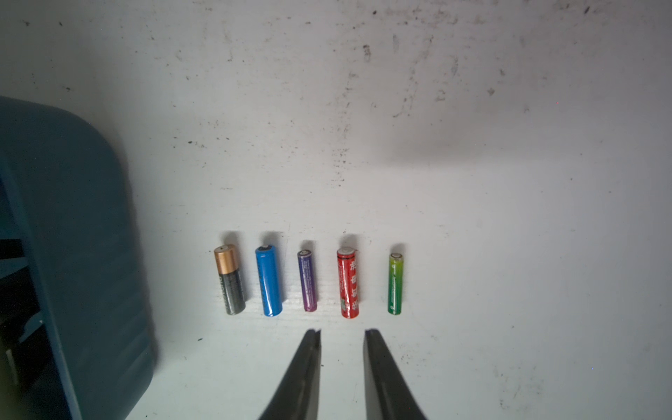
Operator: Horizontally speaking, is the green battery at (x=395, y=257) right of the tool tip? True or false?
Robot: true
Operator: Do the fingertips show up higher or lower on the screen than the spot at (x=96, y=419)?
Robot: higher
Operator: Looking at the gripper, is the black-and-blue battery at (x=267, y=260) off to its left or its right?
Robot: left
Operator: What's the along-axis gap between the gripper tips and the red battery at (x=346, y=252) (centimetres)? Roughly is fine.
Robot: 7 centimetres
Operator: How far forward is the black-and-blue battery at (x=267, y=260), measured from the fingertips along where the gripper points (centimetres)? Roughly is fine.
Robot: 7 centimetres
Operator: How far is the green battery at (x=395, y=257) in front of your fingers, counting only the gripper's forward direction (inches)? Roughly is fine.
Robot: 3 inches
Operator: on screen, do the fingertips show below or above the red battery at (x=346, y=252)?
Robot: below
